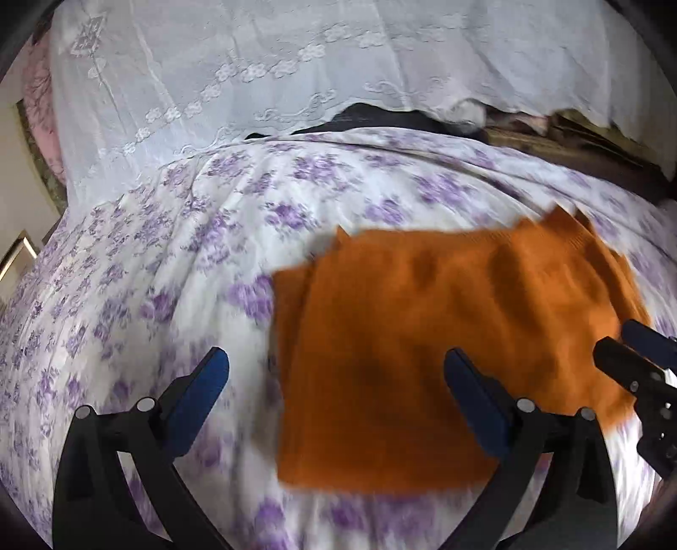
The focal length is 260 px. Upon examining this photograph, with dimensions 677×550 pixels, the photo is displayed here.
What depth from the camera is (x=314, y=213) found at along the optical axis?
0.268 m

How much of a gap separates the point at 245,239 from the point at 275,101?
36.6 cm

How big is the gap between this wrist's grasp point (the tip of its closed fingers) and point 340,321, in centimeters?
3.2

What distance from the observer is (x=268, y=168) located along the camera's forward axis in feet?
1.052

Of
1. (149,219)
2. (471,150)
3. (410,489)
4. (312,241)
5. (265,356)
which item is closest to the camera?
(410,489)

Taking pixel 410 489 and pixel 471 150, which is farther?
pixel 471 150

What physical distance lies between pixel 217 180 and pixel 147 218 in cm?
14.3

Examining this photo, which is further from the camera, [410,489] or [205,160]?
[205,160]

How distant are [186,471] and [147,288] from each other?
0.185 metres

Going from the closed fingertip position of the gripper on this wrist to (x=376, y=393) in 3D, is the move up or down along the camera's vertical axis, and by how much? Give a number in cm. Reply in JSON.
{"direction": "down", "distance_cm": 2.7}

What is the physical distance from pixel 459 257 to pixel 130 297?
311mm

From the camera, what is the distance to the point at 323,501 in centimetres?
10.0

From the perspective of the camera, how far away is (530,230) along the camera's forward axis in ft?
0.604

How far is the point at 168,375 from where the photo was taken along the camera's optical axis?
143 millimetres

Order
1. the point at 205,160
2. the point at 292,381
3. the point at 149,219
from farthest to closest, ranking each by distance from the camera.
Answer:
the point at 205,160, the point at 149,219, the point at 292,381

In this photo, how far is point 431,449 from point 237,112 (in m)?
0.605

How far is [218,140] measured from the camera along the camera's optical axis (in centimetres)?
49.0

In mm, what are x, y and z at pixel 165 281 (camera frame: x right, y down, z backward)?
(-167, 3, -217)

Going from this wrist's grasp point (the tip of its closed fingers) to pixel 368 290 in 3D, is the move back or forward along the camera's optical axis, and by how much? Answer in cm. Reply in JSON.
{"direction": "forward", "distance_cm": 4.4}

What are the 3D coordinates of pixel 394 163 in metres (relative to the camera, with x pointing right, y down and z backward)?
(0.077, -0.148, -0.306)

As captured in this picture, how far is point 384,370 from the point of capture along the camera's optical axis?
5.34 inches

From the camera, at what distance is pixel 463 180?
268 millimetres

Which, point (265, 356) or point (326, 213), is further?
point (326, 213)

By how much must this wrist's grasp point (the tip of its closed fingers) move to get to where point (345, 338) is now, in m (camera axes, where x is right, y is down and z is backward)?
(0.007, 0.001, -0.023)

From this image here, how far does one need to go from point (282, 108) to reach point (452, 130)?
34.0 cm

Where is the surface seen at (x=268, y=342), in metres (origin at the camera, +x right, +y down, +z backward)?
(-0.047, 0.045, -0.175)

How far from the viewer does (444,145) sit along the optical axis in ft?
0.960
